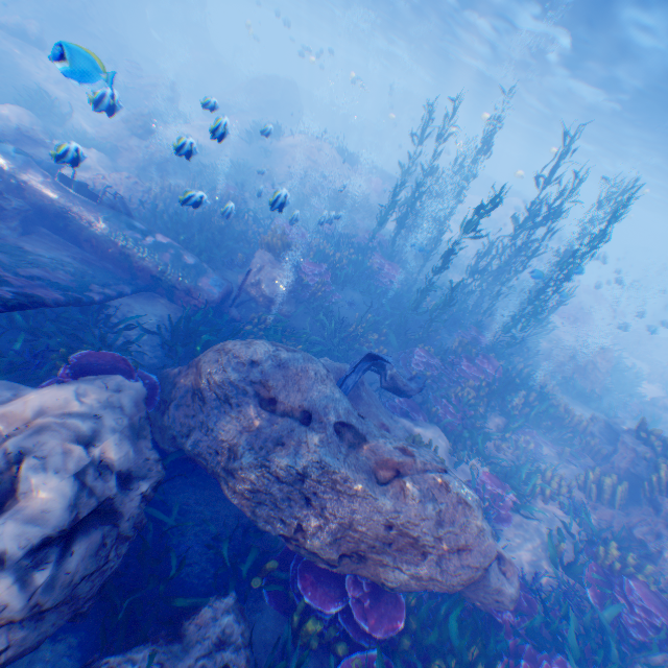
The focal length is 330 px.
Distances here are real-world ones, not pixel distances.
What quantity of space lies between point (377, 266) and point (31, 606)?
1351cm

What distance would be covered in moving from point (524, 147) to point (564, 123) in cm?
2813

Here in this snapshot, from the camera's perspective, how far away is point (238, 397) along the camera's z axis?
5.82 m

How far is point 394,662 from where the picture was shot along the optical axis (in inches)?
192

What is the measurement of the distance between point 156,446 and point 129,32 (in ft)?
135

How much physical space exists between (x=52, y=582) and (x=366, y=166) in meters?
29.2

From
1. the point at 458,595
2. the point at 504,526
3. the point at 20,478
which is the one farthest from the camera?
the point at 504,526

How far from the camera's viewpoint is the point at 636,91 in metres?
17.7

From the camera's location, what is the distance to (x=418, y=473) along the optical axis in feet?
17.3

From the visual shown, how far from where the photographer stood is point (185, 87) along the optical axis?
3475 centimetres

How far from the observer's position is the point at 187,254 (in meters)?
9.22

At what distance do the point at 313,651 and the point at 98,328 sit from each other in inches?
288

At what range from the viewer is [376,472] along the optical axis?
5254 mm

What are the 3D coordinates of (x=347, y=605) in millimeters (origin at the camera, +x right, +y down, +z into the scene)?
(206, 4296, 5277)

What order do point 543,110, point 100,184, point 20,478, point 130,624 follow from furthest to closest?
point 543,110 > point 100,184 > point 130,624 > point 20,478

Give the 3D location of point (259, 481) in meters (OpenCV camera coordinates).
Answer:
(-1.15, 2.28, 5.16)

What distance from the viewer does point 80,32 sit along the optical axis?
2167 cm

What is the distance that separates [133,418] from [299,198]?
1750 centimetres

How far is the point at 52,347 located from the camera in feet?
21.7

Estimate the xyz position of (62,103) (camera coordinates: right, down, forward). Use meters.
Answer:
(-12.58, -10.65, 15.45)

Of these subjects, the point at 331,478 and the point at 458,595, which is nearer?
the point at 331,478

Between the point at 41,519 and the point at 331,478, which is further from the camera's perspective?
the point at 331,478

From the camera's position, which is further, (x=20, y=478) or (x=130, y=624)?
(x=130, y=624)
